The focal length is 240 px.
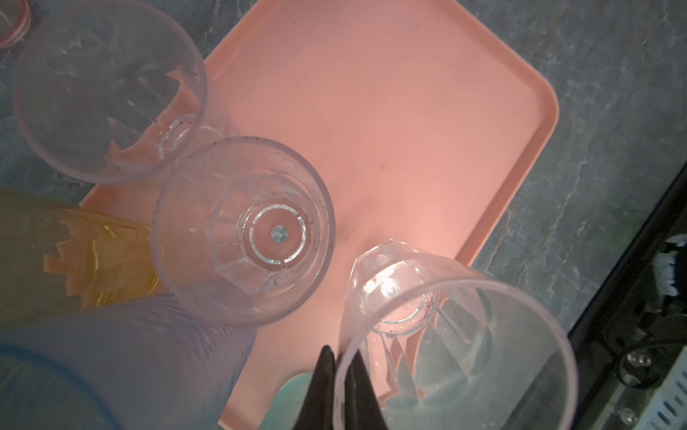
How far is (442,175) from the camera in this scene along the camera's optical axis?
0.719ft

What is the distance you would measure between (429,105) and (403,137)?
0.04m

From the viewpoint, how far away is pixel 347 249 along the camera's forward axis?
0.674ft

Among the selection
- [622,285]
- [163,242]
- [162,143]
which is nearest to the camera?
[163,242]

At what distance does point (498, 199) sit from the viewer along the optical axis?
221mm

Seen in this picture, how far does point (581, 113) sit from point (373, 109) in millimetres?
213

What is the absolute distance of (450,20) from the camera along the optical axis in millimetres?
230

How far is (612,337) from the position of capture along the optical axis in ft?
0.71

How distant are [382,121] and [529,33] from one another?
0.590 feet

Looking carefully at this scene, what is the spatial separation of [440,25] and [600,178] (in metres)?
0.21

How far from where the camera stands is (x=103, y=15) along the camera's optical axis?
0.381 feet

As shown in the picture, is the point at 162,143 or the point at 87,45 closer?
the point at 87,45

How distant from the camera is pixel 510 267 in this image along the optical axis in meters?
0.22

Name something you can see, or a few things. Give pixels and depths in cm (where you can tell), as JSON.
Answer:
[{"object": "tray", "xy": [409, 130], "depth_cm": 21.9}, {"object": "clear faceted tumbler", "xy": [457, 354]}]

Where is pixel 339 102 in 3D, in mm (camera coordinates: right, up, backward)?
(-2, 97, -215)

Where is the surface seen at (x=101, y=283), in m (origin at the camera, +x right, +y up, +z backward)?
(-0.130, -0.032, -0.130)

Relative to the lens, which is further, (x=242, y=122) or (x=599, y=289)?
(x=599, y=289)

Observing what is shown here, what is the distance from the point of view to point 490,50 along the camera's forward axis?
23.1 cm
